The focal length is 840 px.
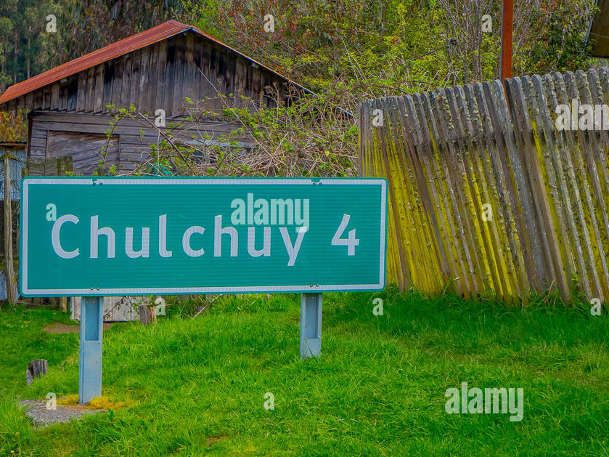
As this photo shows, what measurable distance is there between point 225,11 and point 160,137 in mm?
12650

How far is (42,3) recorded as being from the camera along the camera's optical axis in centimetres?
5431

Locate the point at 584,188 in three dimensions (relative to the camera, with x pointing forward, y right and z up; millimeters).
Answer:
(6348, 2072, 294)

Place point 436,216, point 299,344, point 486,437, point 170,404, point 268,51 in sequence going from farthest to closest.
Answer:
point 268,51, point 436,216, point 299,344, point 170,404, point 486,437

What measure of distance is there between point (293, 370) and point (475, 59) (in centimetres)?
1198

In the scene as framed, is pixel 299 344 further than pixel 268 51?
No

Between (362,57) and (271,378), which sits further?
(362,57)

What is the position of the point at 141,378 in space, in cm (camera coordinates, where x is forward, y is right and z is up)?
(590, -115, -106)

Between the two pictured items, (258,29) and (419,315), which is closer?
(419,315)

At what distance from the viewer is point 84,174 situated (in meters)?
17.5

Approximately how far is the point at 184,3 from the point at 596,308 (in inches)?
1031

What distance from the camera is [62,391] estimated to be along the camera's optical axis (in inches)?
235

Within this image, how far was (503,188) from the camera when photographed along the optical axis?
696cm

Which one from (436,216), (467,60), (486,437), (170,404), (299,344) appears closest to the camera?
(486,437)

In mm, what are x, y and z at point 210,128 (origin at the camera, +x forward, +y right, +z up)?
(16828, -1886, 1984)

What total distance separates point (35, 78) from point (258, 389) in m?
16.3

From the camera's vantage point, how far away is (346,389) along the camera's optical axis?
206 inches

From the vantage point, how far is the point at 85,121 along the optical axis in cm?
1732

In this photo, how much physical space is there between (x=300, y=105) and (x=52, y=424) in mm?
7547

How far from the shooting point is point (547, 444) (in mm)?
4238

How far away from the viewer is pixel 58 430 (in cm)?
499

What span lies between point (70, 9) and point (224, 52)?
19992 mm

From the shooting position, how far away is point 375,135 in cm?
868
